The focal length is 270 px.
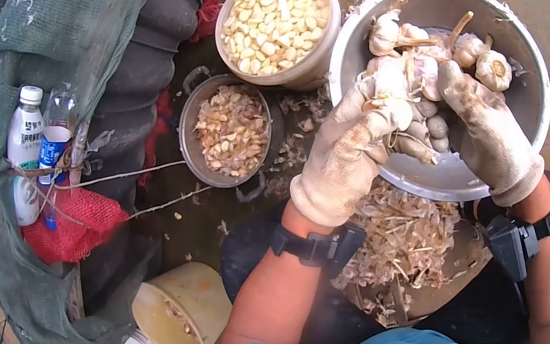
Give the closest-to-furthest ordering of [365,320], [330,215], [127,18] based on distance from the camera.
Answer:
[330,215] < [127,18] < [365,320]

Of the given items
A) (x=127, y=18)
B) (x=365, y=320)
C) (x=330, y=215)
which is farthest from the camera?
(x=365, y=320)

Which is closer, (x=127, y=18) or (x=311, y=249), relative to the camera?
(x=311, y=249)

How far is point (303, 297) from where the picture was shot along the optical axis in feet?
0.903

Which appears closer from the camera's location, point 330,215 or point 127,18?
point 330,215

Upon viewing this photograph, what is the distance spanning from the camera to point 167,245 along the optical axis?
1003 mm

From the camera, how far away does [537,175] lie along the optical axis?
0.150 m

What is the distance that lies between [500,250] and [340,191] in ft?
0.527

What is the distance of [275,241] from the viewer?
0.887 ft

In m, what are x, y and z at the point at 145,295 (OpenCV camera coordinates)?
(-0.489, 0.429, 0.837)

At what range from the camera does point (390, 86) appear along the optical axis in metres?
0.225

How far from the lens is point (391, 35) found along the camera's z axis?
32.0 cm

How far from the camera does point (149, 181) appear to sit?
99.3 cm

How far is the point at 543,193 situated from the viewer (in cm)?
15.3

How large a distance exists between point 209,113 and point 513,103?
0.711m

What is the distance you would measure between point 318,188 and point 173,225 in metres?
0.878

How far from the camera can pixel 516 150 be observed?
0.157 meters

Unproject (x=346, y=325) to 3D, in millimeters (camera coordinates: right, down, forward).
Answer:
(100, 235, 361)

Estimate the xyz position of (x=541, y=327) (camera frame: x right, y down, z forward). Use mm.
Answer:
(285, 179, 154)

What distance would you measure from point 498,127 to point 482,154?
30 millimetres

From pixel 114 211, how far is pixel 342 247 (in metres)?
0.354

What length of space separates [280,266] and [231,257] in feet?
0.291

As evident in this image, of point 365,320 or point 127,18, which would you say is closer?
point 127,18
